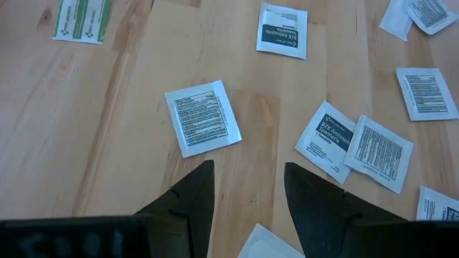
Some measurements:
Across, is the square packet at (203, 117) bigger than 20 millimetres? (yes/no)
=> yes
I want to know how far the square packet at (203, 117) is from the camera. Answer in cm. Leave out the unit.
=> 19.1
